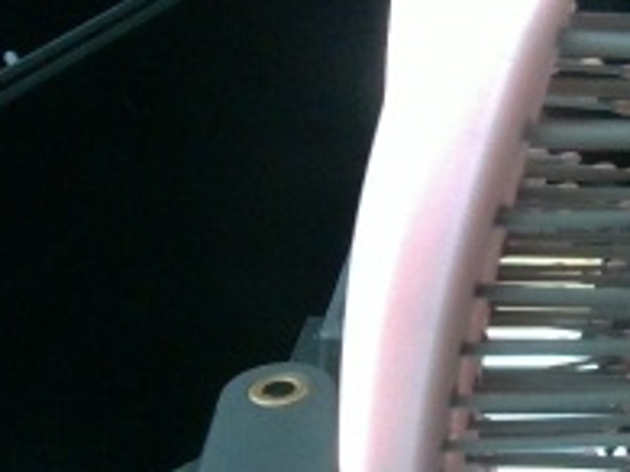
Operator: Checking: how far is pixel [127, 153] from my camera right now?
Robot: Looks like 1126 mm.
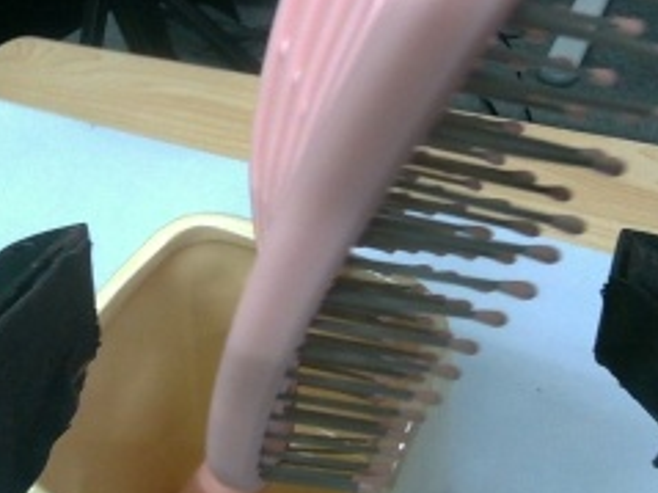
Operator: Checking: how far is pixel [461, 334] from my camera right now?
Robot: Looks like 249 mm.
